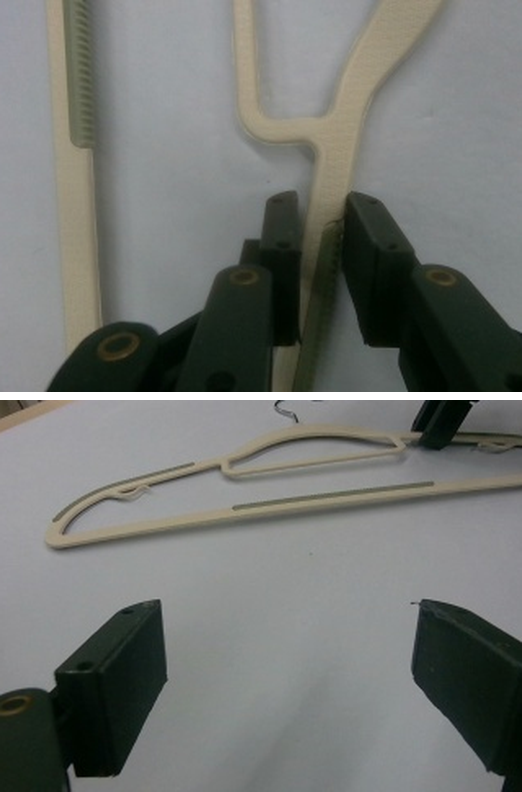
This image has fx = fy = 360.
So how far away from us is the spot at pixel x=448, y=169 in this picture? The depth is 0.105 meters.
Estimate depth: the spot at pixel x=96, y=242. Looks like 0.117 meters.
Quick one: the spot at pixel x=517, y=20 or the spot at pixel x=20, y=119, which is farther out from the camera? The spot at pixel x=20, y=119 is farther.
